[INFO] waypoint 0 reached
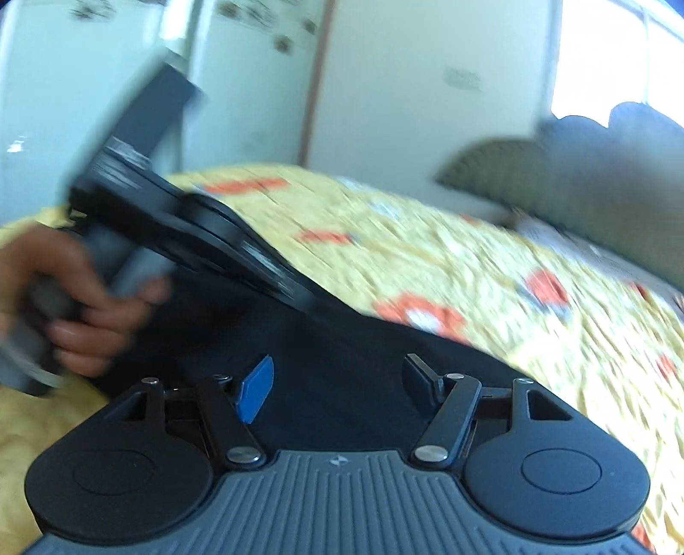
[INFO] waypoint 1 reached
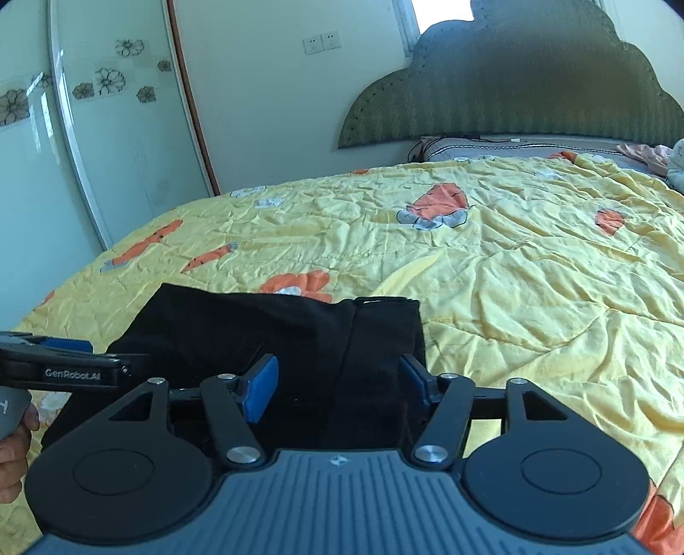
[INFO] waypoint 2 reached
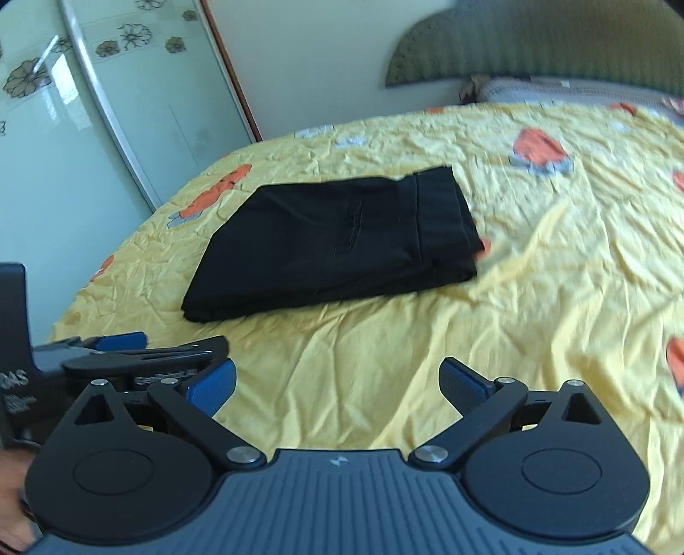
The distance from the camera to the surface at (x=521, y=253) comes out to 25 cm.
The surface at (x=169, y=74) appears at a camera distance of 99 cm.
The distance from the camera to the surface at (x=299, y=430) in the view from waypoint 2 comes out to 19 cm.
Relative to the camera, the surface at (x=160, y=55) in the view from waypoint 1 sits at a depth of 113 cm.
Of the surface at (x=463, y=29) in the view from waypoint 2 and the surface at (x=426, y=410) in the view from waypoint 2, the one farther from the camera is the surface at (x=463, y=29) in the view from waypoint 2.
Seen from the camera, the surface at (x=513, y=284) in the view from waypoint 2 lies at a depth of 23 cm.
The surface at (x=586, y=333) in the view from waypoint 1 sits 19 cm from the camera.
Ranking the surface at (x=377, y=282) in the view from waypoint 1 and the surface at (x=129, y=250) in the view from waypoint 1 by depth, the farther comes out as the surface at (x=129, y=250) in the view from waypoint 1.
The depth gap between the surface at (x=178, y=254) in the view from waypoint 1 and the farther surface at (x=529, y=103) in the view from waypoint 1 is 59 cm.
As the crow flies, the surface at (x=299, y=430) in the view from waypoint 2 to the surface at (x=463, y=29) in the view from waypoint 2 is 150 cm.
